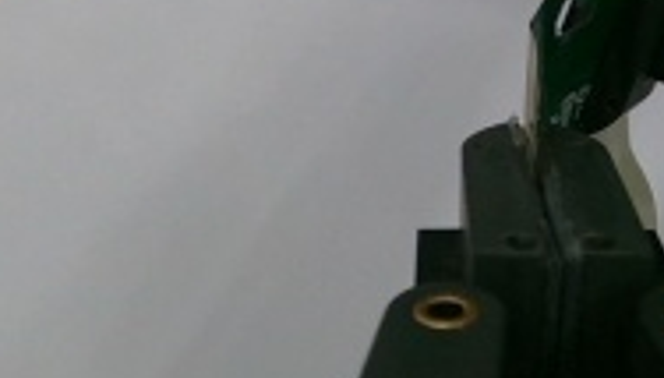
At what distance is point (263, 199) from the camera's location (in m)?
0.327

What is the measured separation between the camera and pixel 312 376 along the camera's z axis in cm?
27.9

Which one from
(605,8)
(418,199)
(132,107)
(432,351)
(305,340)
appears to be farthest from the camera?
(132,107)

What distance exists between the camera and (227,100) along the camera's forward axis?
364 mm

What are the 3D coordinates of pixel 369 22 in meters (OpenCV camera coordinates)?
(0.019, -0.082, 0.376)

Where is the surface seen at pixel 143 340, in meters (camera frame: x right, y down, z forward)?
(-0.068, 0.056, 0.302)

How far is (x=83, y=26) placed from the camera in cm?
41.5

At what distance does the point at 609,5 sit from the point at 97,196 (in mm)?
251

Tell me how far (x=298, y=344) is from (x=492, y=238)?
0.212 meters

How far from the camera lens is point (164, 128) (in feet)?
1.189

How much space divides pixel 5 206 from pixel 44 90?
2.65 inches

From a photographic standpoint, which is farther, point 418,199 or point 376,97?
point 376,97

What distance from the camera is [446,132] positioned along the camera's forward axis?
32.7 centimetres

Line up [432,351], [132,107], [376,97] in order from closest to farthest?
[432,351] → [376,97] → [132,107]

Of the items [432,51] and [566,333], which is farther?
[432,51]

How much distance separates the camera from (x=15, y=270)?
0.334m

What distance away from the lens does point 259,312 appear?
0.977 ft

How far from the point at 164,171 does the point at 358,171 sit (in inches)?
3.38

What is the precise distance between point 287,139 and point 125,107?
8.4cm

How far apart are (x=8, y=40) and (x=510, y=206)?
0.386 meters

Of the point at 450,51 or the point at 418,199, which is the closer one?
the point at 418,199

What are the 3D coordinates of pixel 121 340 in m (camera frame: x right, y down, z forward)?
(-0.076, 0.056, 0.304)

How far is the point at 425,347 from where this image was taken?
0.068 m
